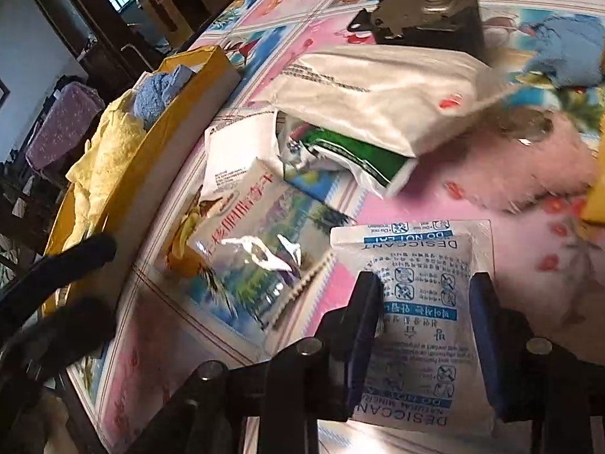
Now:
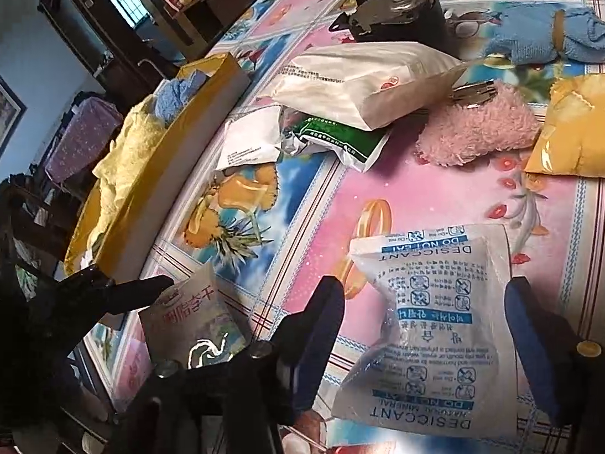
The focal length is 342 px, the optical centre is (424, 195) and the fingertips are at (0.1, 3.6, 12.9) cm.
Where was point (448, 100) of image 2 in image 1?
[496, 128]
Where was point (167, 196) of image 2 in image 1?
[146, 210]
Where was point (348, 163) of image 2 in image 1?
[366, 186]
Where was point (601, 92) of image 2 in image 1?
out of view
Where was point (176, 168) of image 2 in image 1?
[157, 177]
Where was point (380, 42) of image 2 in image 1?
[411, 47]
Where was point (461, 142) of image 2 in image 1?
[516, 186]
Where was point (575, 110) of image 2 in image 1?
out of view
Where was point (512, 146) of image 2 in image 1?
[568, 191]
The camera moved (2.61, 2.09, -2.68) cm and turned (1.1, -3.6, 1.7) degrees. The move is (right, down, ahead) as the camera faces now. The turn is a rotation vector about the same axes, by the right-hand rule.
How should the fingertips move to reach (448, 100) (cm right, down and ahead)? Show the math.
Same point in image 1: (496, 128)
Lens distortion: small
With the camera's turn undone = (496, 128) rotated by (-1.1, 3.6, -1.7) degrees = (516, 131)
Parallax in x = 516 - 448 = 68 px
Pixels from centre = 516 - 424 = 92 px
Depth = (focal length * move right - pixels from centre * move ahead) / parallax = (342 * 2.61 - 92 * (-2.68)) / 68 = (892.62 - (-246.56)) / 68 = 1139.18 / 68 = 16.8 cm
Right of the camera = (x - centre x) * depth / focal length = (448 - 424) * 16.8 / 342 = 1.2 cm
Down from the camera = (y - centre y) * depth / focal length = (100 - 195) * 16.8 / 342 = -4.7 cm
From the fingertips = (right, down, depth) - fingertips = (1.2, -4.7, 16.8) - (0.1, 3.6, 12.9) = (1.1, -8.3, 3.9) cm
If I closed now, would that point be between the fingertips? no
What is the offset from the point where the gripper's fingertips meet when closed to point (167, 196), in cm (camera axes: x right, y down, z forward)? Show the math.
Same point in image 1: (146, 210)
Lens distortion: too large to triangulate
Depth by eye ~ 23.9 cm
Right of the camera ~ -22.6 cm
Down from the camera ~ 0.1 cm
From the fingertips = (right, down, depth) - fingertips = (-22.6, 0.1, 23.9) - (0.1, 3.6, 12.9) = (-22.7, -3.5, 11.0) cm
If I closed now, would that point be between the fingertips? no
